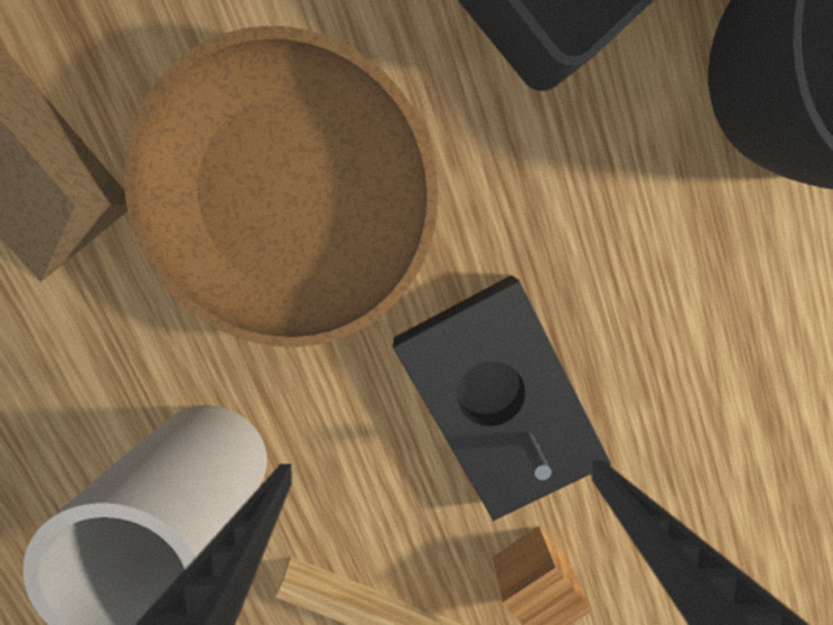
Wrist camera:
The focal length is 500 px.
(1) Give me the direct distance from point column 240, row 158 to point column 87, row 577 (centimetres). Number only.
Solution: 16.8
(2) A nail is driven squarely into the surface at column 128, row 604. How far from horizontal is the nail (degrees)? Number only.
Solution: 1
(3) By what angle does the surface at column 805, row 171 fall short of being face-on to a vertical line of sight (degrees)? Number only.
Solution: 85
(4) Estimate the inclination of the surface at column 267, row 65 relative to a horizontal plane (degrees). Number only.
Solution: 42
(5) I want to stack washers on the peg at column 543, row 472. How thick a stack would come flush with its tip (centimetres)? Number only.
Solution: 2.9
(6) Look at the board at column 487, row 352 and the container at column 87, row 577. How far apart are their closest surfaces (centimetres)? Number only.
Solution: 7.9
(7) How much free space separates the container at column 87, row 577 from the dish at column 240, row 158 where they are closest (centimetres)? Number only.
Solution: 4.3
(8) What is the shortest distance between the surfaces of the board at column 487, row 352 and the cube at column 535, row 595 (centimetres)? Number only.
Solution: 2.5
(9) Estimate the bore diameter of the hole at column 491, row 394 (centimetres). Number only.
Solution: 3.0
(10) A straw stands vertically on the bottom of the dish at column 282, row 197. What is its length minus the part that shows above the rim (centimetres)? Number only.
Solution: 1.9
